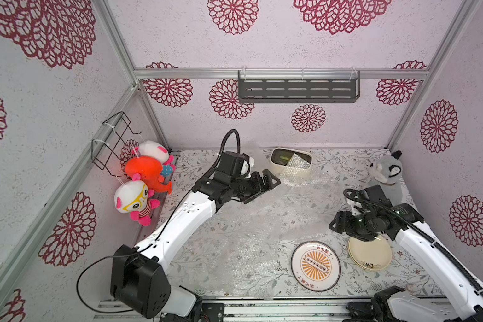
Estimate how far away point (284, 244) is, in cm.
91.5
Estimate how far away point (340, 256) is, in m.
0.883
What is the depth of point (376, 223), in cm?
57.2
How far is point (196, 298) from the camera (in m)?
0.657
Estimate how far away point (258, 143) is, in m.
1.264
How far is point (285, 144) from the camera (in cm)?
127.1
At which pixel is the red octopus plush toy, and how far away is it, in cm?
(138, 165), 90.8 cm
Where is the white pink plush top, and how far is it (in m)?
(149, 148), 0.959 m
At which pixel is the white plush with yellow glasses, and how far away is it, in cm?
(133, 197), 80.1 cm
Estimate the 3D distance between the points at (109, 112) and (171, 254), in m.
0.647
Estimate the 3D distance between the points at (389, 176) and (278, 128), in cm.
56.3
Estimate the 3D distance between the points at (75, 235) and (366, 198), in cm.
84.0
